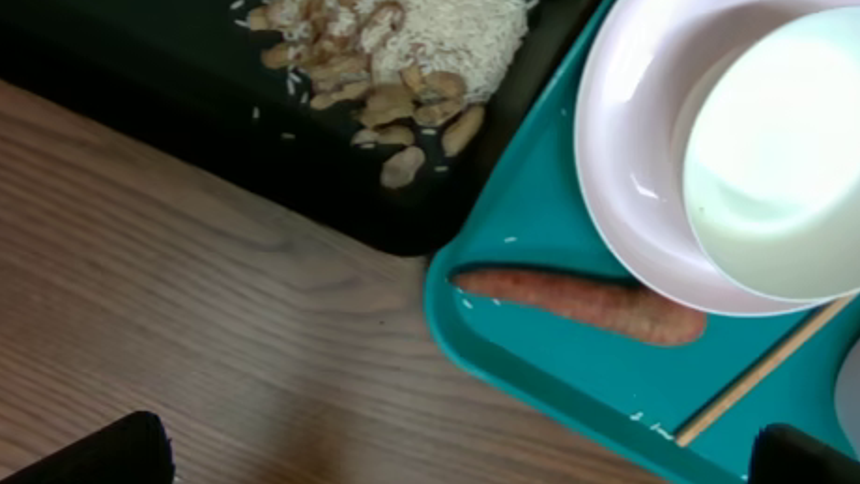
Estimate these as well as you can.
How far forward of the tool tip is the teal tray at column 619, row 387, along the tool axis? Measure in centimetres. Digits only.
18.9
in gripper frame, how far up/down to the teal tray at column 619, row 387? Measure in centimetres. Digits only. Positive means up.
-15.0
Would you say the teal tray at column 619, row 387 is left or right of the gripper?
right
